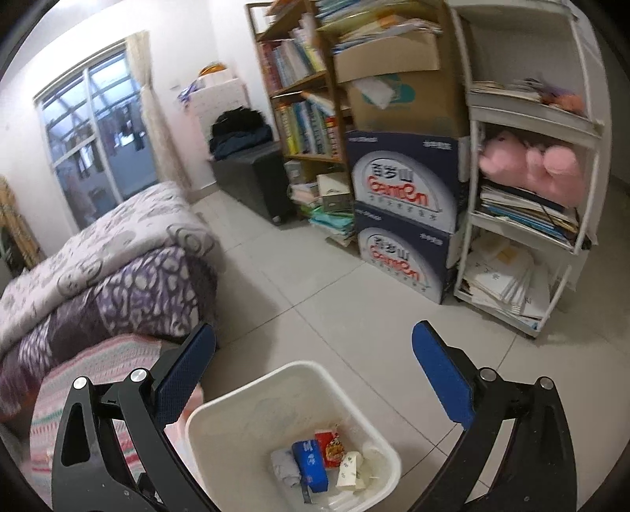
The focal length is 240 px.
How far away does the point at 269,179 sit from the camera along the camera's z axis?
1132mm

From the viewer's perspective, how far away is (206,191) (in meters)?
2.248

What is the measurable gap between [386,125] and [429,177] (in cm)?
18.1

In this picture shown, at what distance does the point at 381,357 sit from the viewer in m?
0.568

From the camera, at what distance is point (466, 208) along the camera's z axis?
0.497 m

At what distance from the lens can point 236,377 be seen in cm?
59.0

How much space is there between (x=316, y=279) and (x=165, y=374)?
811 mm

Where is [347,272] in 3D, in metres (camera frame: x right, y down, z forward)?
(0.116, 0.053, 0.872)

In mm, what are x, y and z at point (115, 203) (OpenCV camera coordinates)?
(-2081, -565, 1854)

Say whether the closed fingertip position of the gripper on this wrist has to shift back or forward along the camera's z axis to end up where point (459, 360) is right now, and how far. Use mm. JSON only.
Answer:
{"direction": "back", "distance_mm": 58}

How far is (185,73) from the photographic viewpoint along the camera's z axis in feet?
5.311

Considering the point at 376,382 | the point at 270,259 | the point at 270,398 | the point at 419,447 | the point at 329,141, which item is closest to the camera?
the point at 270,398

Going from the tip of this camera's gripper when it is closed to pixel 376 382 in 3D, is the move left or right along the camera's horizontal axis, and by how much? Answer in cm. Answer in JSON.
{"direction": "right", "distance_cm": 14.4}

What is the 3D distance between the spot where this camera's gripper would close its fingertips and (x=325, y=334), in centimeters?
56.8

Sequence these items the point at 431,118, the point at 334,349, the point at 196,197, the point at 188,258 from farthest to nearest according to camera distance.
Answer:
the point at 196,197, the point at 334,349, the point at 188,258, the point at 431,118

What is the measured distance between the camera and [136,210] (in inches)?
36.45

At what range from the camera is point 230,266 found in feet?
3.516

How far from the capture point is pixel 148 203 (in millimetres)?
927

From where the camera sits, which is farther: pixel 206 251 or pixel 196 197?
pixel 196 197

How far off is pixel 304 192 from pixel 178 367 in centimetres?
107.0

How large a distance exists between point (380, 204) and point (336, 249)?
0.350 m

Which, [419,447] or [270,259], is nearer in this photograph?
[419,447]

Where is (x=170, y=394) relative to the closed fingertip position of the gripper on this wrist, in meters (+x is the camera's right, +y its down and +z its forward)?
(-0.051, 0.011, -0.066)

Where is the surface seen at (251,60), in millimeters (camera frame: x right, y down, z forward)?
(-482, -1492, 1347)

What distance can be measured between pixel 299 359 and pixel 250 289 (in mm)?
387

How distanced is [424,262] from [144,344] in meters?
0.742

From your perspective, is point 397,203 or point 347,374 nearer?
point 347,374
